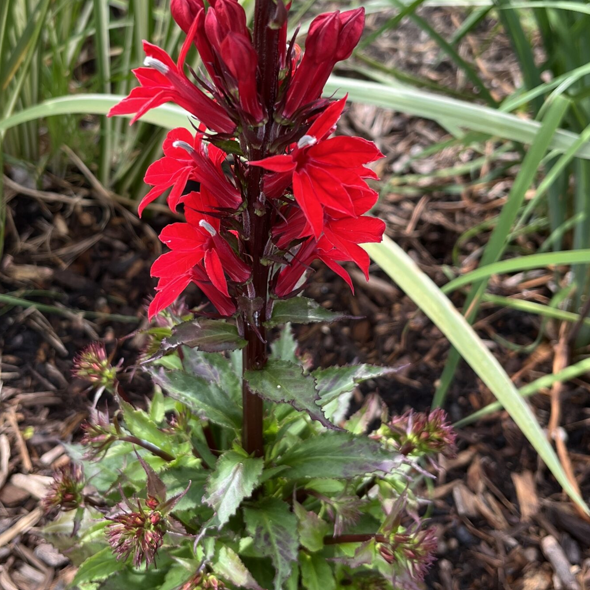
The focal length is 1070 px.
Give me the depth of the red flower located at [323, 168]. ~11.7 in
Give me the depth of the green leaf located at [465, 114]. ~17.0 in
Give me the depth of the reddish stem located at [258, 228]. ~12.6 in
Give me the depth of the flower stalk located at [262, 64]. ~11.6 in
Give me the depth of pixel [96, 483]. ~16.4 in
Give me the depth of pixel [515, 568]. ~20.2 in
